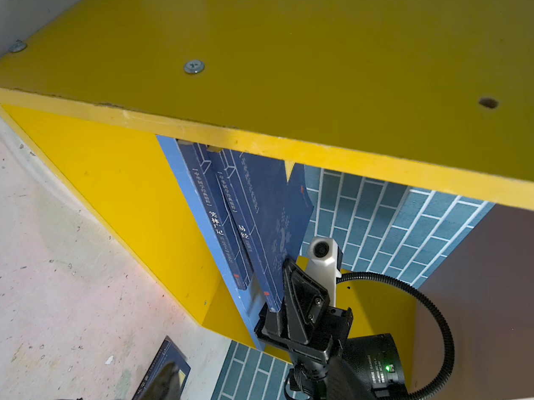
the navy book located at x=194, y=151 left or right of hand: left
